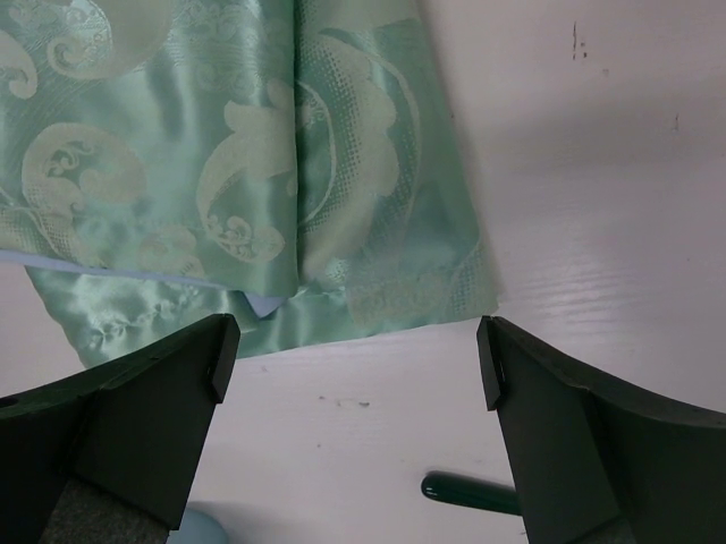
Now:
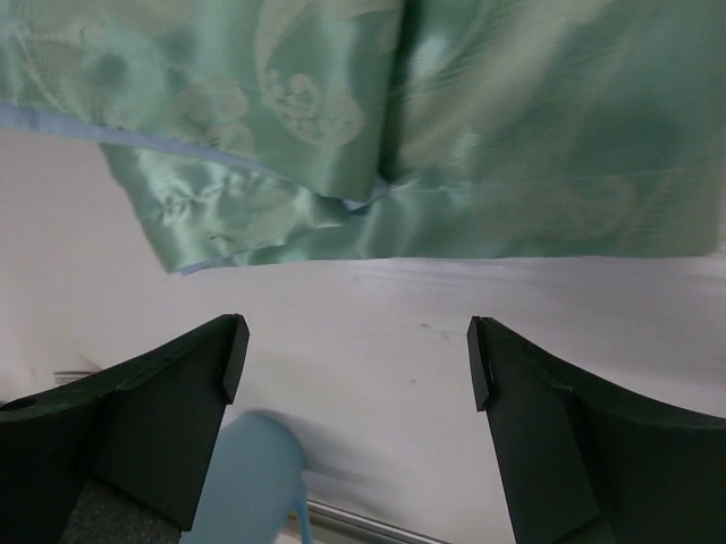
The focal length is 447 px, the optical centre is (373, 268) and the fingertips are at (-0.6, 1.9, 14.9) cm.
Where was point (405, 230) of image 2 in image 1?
[302, 326]
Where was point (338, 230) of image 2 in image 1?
[253, 334]
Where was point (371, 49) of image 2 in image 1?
[283, 196]
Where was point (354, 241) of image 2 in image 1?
[266, 340]
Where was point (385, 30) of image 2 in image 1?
[289, 183]
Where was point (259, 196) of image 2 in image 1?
[187, 316]
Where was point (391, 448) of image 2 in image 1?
[308, 511]
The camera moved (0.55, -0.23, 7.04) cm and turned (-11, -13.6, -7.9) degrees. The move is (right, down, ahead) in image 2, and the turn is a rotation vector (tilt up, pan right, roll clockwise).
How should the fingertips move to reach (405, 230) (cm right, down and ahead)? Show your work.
In image 1: (302, 326)
Lens distortion: small
Without the rotation = (302, 326) rotated by (11, 13.6, 7.9) degrees = (408, 237)
Shift in y = 237 - 230 = 7 px, too small to triangulate
Estimated depth ≈ 18.0 cm
Right of the camera = (x - centre x) · depth / focal length = (405 - 373) · 18.0 / 447 = 1.3 cm
Down from the camera = (y - centre y) · depth / focal length = (230 - 268) · 18.0 / 447 = -1.5 cm
From the fingertips = (right, down, depth) - fingertips = (1.3, -1.5, 18.0) - (-0.6, 1.9, 14.9) = (1.9, -3.4, 3.1) cm
Between the fingers? no
